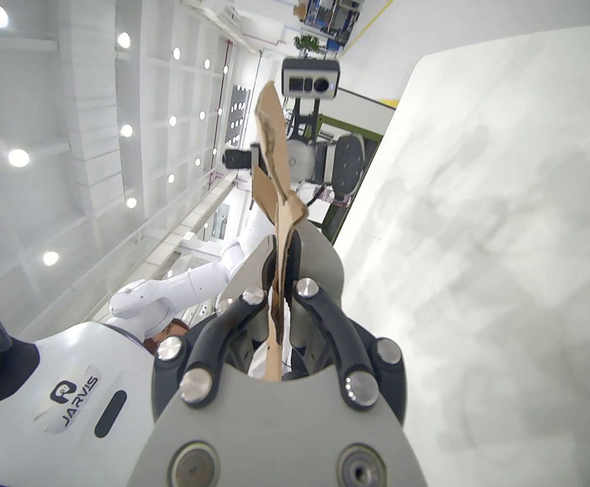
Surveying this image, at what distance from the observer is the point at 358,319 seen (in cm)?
45.4

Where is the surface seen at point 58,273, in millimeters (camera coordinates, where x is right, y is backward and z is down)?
(-4088, -3577, 721)

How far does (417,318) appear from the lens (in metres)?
0.297

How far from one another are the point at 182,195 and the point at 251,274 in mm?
7017

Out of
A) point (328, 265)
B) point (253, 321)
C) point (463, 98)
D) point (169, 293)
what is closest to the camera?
point (253, 321)

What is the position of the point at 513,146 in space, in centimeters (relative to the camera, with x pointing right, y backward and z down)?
(23.6, -21.5, -9.1)

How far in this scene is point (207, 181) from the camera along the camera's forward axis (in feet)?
23.536

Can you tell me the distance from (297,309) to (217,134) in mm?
8074

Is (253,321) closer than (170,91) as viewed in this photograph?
Yes

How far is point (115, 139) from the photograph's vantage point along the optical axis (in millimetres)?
4087

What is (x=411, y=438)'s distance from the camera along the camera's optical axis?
247 mm

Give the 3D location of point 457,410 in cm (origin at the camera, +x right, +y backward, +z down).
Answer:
(17.0, -20.5, 18.1)

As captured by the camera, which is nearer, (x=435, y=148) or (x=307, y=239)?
(x=307, y=239)

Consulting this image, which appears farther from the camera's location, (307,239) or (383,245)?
(383,245)

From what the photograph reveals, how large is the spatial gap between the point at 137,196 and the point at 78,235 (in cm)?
142.9

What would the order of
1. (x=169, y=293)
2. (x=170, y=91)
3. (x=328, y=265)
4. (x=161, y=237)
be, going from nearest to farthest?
(x=328, y=265) → (x=169, y=293) → (x=170, y=91) → (x=161, y=237)

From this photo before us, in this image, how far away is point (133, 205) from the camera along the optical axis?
4.834m

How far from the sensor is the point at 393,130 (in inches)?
19.29

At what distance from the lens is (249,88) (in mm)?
6614

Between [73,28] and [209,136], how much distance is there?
13.619 feet

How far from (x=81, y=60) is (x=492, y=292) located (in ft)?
17.102

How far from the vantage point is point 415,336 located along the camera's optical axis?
0.959ft

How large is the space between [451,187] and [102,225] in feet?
18.325
